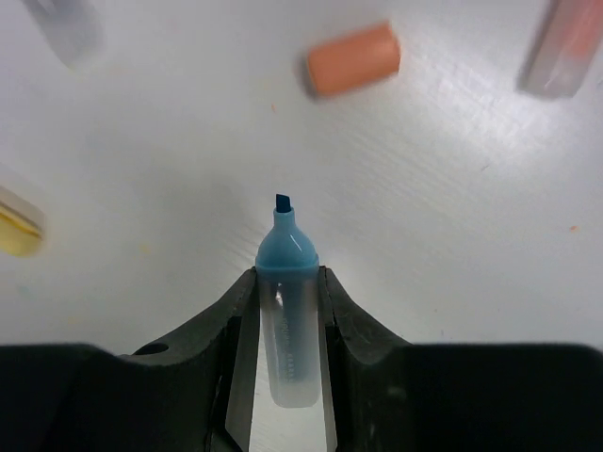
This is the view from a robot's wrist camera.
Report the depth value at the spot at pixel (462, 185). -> Depth: 19.7cm.
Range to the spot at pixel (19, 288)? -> Maybe 22.4cm.
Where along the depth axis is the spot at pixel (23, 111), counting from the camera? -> About 19.5cm.
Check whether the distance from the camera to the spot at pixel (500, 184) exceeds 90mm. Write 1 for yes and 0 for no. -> 1
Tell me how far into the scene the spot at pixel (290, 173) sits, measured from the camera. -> Around 19.9cm.
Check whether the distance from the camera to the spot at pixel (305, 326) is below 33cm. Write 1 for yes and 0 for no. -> 1
